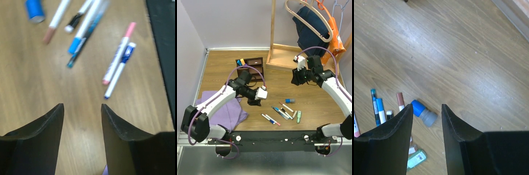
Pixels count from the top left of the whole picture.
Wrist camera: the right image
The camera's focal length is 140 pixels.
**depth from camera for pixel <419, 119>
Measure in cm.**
About 33.1 cm from the camera.

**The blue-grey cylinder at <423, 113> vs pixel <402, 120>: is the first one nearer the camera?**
No.

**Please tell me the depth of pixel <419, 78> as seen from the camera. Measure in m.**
It's 0.325 m away.

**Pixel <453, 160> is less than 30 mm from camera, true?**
No.

